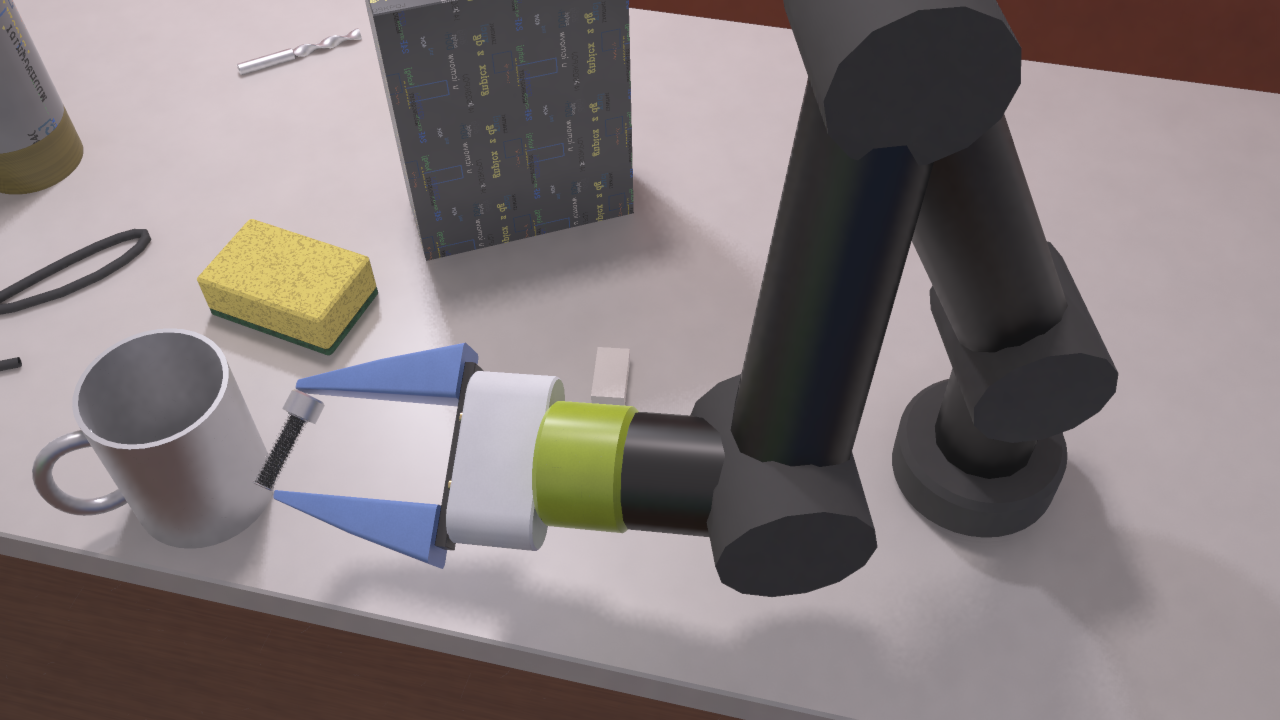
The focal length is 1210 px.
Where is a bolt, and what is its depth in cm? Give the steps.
Pixel: (299, 415)
Edges: (263, 487), (309, 395)
Apparent size = √((309 - 263)² + (487 - 395)²) = 103 px
True size ≈ 5.2 cm
Distance = focal length × true size / apparent size = 1210 × 5.2 / 103 = 61.1 cm
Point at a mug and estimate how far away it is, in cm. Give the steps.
Pixel: (176, 471)
Edges: (139, 521), (198, 333)
Apparent size = √((198 - 139)² + (521 - 333)²) = 197 px
True size ≈ 11.4 cm
Distance = focal length × true size / apparent size = 1210 × 11.4 / 197 = 70.0 cm
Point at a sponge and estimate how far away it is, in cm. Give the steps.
Pixel: (289, 286)
Edges: (214, 258), (363, 311)
Apparent size = √((363 - 214)² + (311 - 258)²) = 158 px
True size ≈ 10.4 cm
Distance = focal length × true size / apparent size = 1210 × 10.4 / 158 = 79.6 cm
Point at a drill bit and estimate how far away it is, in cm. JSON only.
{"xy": [294, 53], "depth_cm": 99.5}
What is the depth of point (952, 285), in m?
0.57
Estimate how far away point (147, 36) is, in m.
1.02
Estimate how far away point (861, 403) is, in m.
0.54
